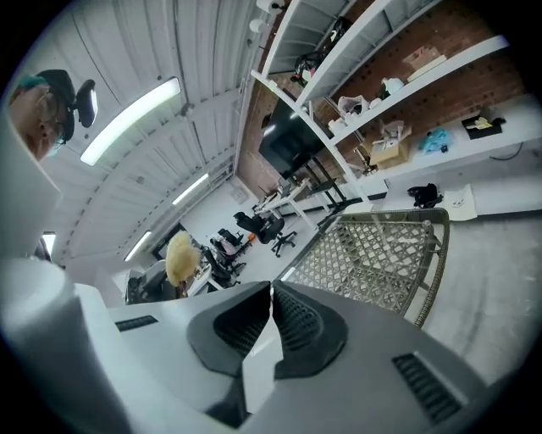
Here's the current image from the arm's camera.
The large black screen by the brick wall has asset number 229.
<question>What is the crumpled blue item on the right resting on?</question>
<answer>A white shelf</answer>
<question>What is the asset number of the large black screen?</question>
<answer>The large black screen's asset number is 229.</answer>
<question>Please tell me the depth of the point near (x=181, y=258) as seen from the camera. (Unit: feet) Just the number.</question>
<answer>0.5</answer>
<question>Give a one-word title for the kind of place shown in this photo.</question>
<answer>Workshop</answer>
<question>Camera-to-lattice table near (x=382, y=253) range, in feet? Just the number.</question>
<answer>1.1</answer>
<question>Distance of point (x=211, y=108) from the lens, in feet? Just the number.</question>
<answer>4.9</answer>
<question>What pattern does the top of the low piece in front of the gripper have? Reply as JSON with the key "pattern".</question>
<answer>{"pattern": "lattice"}</answer>
